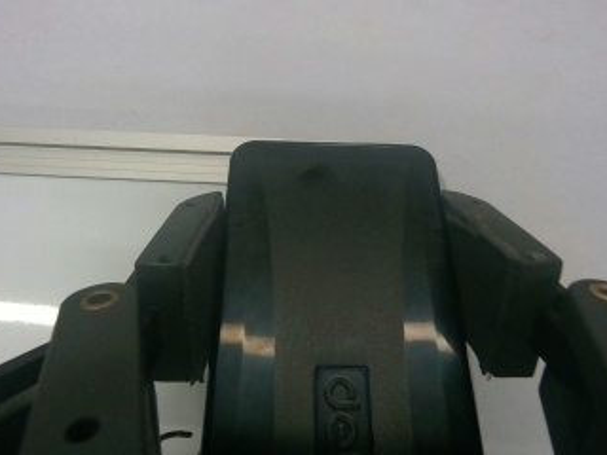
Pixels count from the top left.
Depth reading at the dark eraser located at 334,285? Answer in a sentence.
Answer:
From the lens, the dark eraser located at 334,285 is about 7.9 centimeters away.
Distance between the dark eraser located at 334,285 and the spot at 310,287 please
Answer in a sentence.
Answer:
The estimated distance from the spot at 310,287 to the dark eraser located at 334,285 is 0.5 centimeters.
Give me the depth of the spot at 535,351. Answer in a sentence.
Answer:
From the viewpoint of this photo, the spot at 535,351 is 7.3 centimeters away.
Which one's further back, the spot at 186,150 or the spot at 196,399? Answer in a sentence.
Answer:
Between the spot at 186,150 and the spot at 196,399, the more distant from the lens is the spot at 186,150.
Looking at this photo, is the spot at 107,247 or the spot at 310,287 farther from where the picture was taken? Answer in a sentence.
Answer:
Out of the spot at 107,247 and the spot at 310,287, the one further from the camera is the spot at 107,247.
